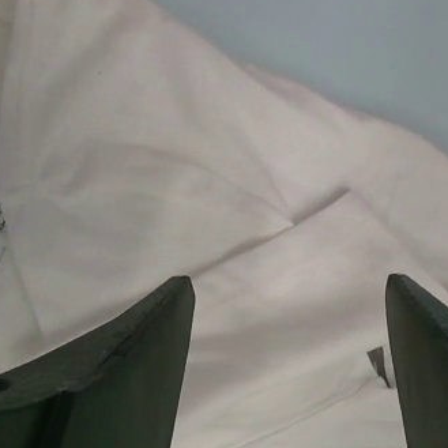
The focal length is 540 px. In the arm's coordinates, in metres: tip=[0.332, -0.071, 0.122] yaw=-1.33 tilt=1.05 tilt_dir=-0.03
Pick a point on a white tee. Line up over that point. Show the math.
White tee: at (108, 160)
Going straight down, the gripper lands at: (189, 282)
Error right in the picture ~ -0.036 m
Error up in the picture ~ 0.054 m
Picture right, in the arm's axes = (cos(yaw), sin(yaw)) = (cos(-1.33), sin(-1.33)) = (0.238, -0.971)
Picture up, in the arm's axes = (-sin(yaw), cos(yaw)) = (0.971, 0.238)
Move = error right * picture right + error up * picture up = -0.036 * (0.238, -0.971) + 0.054 * (0.971, 0.238) = (0.044, 0.048) m
Goal = tip + move = (0.332, -0.071) + (0.044, 0.048) = (0.376, -0.023) m
Length of the move = sqrt(0.044**2 + 0.048**2) = 0.065 m
Lined up before the move (within 0.02 m)? 0.065 >= 0.02, so no
